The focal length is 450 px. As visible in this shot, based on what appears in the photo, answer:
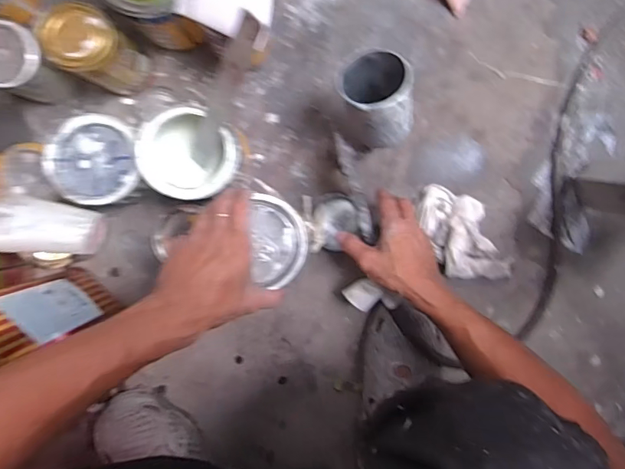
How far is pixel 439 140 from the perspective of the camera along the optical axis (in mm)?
649

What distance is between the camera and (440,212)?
0.624 metres

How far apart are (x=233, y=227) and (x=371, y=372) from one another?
0.308 metres

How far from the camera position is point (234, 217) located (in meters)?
0.475

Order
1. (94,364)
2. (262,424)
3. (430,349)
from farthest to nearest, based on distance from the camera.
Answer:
(262,424) → (430,349) → (94,364)

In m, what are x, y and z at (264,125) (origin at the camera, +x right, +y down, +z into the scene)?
(-0.066, -0.156, 0.652)

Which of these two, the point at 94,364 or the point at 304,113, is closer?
the point at 94,364

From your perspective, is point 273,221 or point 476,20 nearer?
point 273,221

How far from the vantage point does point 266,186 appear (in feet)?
2.158

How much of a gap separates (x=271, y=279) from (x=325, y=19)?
0.386 meters

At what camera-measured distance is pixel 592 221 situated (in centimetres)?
64.5

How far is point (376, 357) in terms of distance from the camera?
25.02 inches

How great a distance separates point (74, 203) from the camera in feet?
1.845

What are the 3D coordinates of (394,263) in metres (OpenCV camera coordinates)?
(0.095, 0.032, 0.515)

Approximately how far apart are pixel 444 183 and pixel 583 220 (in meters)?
0.222

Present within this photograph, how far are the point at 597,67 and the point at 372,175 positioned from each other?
399mm

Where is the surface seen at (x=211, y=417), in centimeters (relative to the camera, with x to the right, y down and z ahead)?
(-14.0, 25.8, 69.5)

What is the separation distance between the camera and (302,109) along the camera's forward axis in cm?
64.9

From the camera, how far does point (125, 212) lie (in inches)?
26.04

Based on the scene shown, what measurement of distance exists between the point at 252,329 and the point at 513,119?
1.626 ft

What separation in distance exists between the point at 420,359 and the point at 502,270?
0.174m

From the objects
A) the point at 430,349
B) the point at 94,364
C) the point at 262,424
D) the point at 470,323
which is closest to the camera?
the point at 94,364

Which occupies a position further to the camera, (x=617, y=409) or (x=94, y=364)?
(x=617, y=409)
